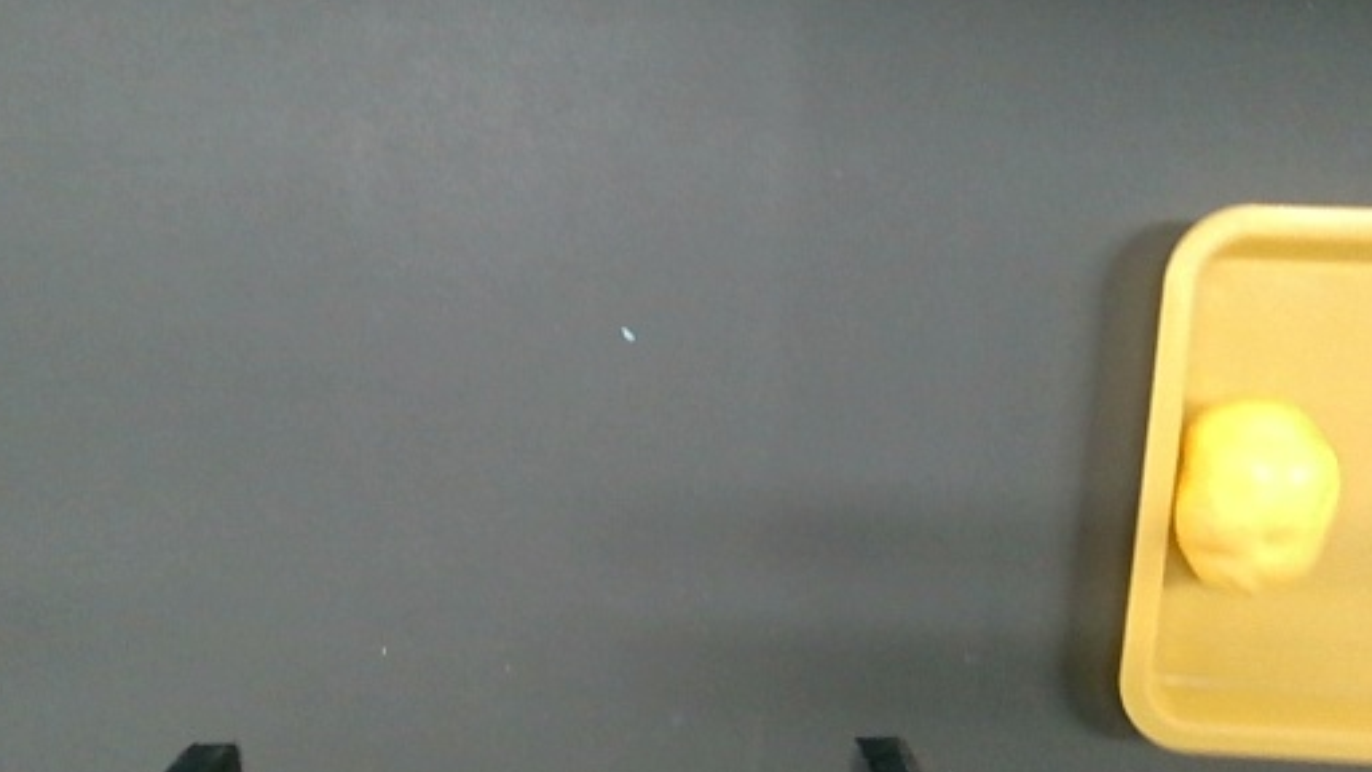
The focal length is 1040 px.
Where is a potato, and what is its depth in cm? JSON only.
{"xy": [1258, 494], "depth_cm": 45.9}
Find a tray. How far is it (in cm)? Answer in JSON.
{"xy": [1156, 687], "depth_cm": 51.6}
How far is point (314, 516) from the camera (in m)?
0.546
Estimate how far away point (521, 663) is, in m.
0.550
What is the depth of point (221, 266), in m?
0.530
